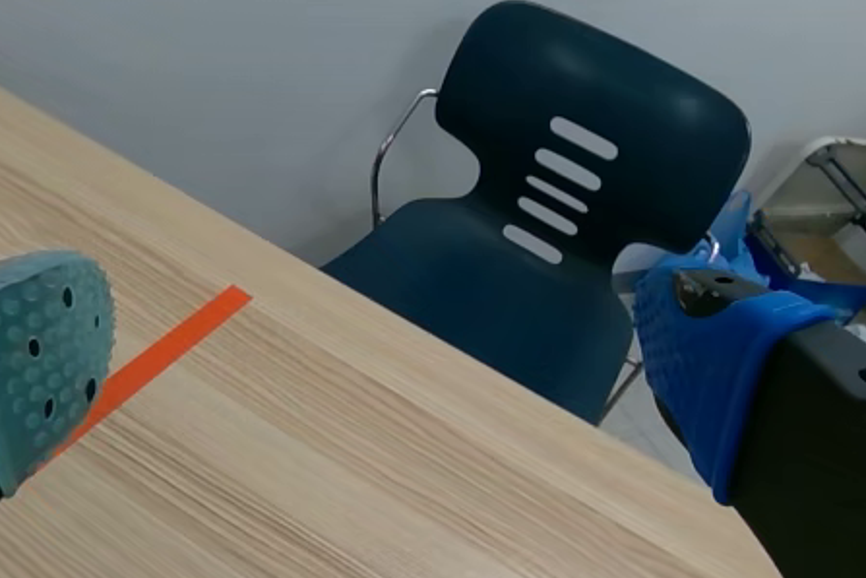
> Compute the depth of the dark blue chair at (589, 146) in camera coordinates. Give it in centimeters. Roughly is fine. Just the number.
123
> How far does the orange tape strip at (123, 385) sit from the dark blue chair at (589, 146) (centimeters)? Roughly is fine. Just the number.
91
